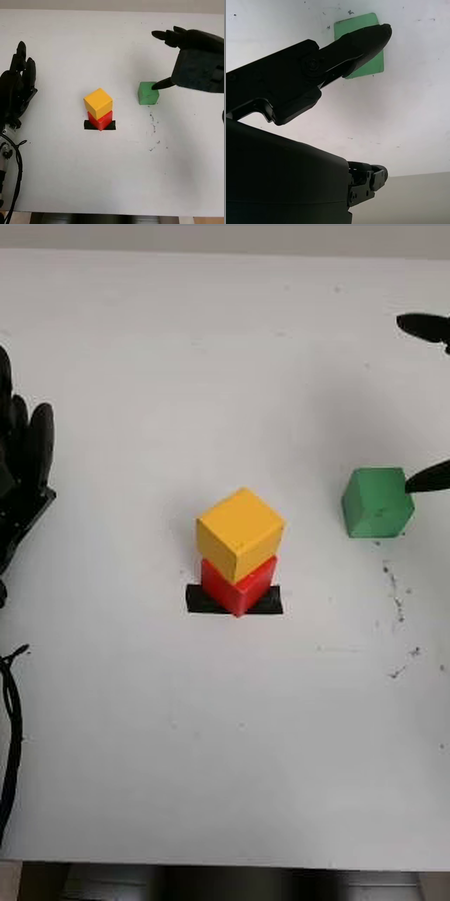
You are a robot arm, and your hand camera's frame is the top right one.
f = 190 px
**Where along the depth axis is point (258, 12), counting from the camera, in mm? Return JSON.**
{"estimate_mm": 215}

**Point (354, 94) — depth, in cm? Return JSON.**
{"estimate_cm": 27.9}

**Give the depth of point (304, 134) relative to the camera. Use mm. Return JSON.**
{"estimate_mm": 335}

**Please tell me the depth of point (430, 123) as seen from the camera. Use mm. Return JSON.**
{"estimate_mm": 316}

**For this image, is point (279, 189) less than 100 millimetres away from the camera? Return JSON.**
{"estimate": true}

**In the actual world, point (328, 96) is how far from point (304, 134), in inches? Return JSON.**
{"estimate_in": 3.7}

